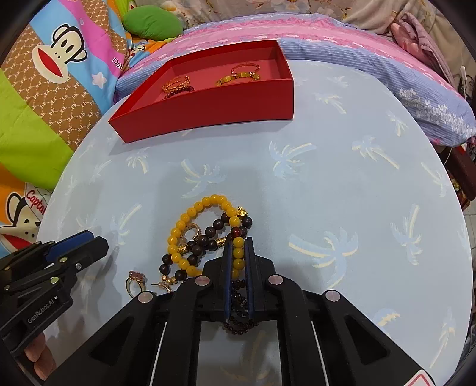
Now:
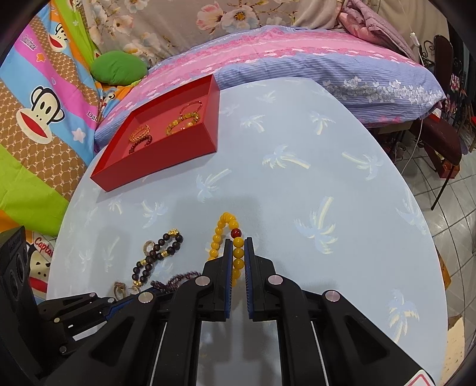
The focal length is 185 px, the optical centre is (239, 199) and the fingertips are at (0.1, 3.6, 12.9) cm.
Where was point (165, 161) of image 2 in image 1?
[218, 116]
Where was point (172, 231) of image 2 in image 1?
[238, 211]
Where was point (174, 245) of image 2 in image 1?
[239, 231]
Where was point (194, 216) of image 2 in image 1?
[270, 194]
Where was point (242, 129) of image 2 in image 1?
[319, 104]
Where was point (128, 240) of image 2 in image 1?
[154, 212]
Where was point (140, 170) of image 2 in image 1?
[180, 122]
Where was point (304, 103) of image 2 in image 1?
[378, 99]
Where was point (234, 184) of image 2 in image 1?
[319, 164]
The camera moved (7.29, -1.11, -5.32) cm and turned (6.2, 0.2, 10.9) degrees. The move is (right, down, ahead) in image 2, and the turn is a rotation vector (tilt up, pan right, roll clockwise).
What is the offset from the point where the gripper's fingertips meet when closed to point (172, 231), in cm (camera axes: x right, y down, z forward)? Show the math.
Match in image 1: (238, 211)
Lens distortion: small
With the camera's turn undone = (238, 211) rotated by (-6.2, -0.2, -10.9) degrees = (242, 231)
Shift in x = 242 - 172 = 70 px
Pixels from centre = 242 - 239 = 3 px
Depth = (focal length * move right - pixels from centre * move ahead) / shift = (185 * 7.29 - 3 * (-5.32)) / 70 = (1348.65 - (-15.96)) / 70 = 1364.61 / 70 = 19.5 cm
Right of the camera ≈ -7.5 cm
Down from the camera ≈ 3.6 cm
From the fingertips = (right, down, depth) - fingertips = (-7.5, 3.6, 19.5) - (0.1, 3.6, 12.9) = (-7.6, 0.0, 6.6) cm
Would closing now pinch that exact spot? no
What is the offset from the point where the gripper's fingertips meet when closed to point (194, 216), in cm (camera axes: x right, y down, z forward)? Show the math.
Match in image 1: (270, 194)
Lens distortion: small
With the camera's turn undone = (270, 194) rotated by (-6.2, -0.2, -10.9) degrees = (270, 208)
Shift in x = 270 - 194 = 76 px
Pixels from centre = 270 - 239 = 31 px
Depth = (focal length * move right - pixels from centre * move ahead) / shift = (185 * 7.29 - 31 * (-5.32)) / 76 = (1348.65 - (-164.92)) / 76 = 1513.57 / 76 = 19.9 cm
Right of the camera = (x - centre x) * depth / focal length = (194 - 239) * 19.9 / 185 = -4.8 cm
Down from the camera = (y - centre y) * depth / focal length = (216 - 199) * 19.9 / 185 = 1.8 cm
From the fingertips = (right, down, depth) - fingertips = (-4.8, 1.8, 19.9) - (0.1, 3.6, 12.9) = (-4.9, -1.8, 7.0) cm
Would closing now pinch that exact spot? no
